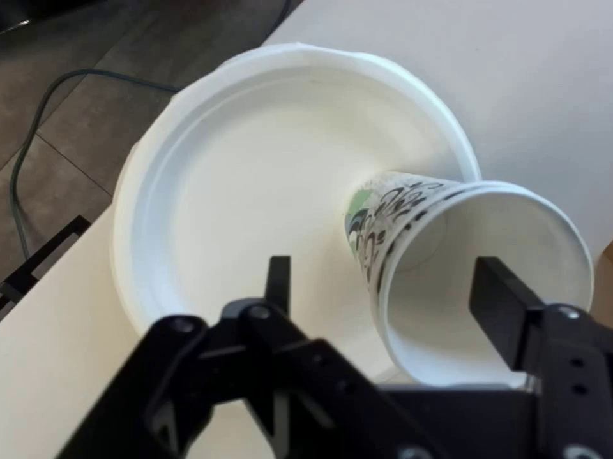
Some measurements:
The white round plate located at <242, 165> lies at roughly 275 millimetres from the camera.
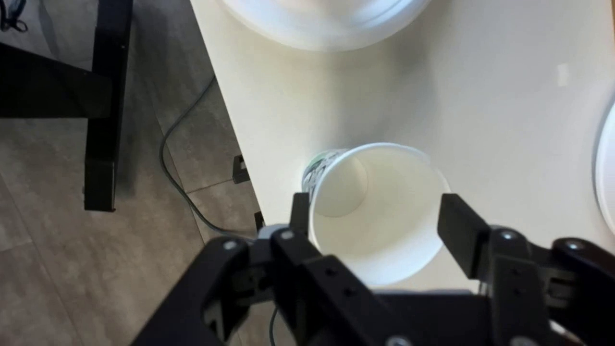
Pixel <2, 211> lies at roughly 1028 millimetres from the camera.
